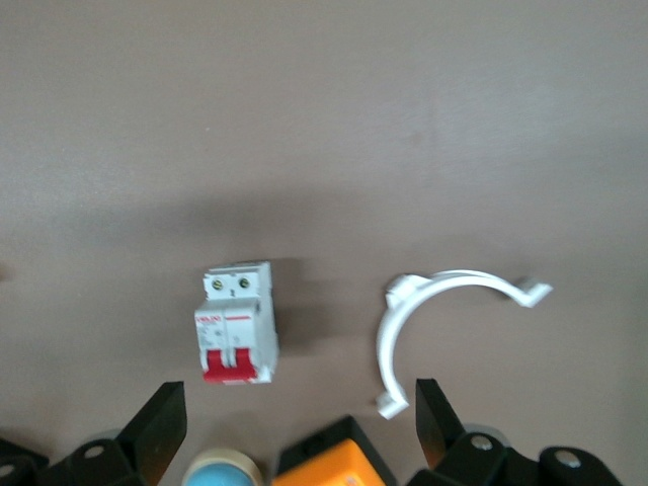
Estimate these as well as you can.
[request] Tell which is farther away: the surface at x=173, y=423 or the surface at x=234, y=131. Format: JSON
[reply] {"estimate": "surface at x=234, y=131"}
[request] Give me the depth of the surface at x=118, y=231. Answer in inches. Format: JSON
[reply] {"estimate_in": 11.5}
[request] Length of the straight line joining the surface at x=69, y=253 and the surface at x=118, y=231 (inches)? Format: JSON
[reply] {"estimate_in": 1.7}
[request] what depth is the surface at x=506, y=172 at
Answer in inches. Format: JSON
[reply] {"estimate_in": 10.8}
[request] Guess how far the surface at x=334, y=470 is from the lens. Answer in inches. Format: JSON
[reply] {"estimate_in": 10.4}
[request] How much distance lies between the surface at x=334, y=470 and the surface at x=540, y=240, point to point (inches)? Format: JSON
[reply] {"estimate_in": 8.5}
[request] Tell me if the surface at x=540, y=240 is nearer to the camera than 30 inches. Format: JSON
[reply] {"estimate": true}
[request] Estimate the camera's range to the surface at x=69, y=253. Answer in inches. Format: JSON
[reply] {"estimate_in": 11.7}
